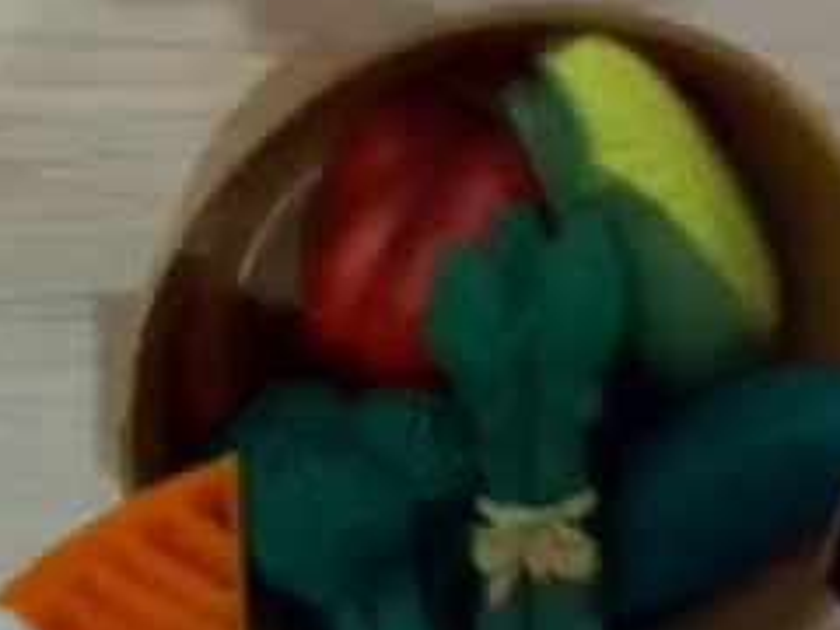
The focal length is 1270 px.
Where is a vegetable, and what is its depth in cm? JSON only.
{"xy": [425, 166], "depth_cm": 24.0}
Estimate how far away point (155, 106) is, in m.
0.299
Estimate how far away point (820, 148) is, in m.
0.208
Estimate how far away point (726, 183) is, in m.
0.216
